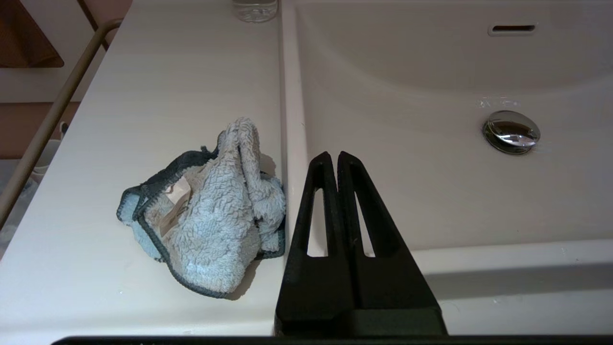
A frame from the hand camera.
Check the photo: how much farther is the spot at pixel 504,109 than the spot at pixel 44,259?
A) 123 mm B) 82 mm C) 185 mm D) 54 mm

C

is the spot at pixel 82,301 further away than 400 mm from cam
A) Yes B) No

B

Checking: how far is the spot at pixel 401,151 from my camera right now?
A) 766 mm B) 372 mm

B

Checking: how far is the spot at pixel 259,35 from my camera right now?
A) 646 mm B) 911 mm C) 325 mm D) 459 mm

D

